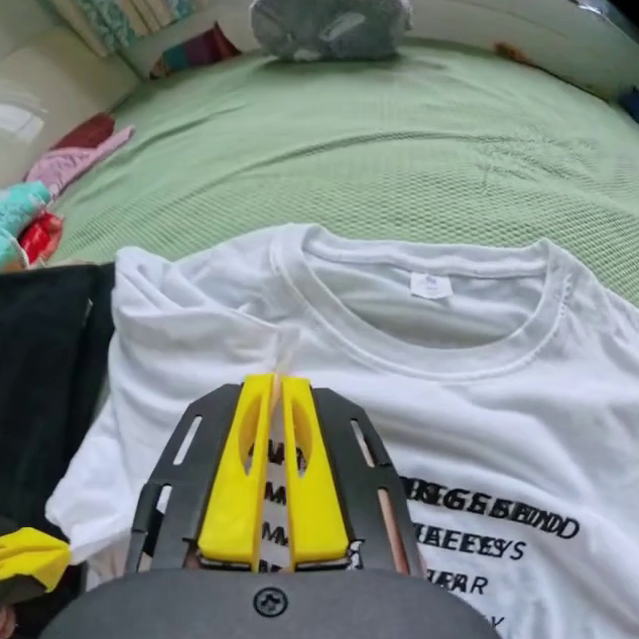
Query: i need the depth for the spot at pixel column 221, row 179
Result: 33.4 centimeters
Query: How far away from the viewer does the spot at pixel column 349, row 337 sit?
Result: 19.6 centimeters
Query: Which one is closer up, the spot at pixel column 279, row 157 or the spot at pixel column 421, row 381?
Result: the spot at pixel column 421, row 381
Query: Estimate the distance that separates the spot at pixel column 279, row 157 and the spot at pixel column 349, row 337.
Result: 27.1 centimeters
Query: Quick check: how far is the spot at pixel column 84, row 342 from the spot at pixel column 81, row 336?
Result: 0.6 centimeters
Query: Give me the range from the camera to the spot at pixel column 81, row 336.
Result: 17.7 centimeters
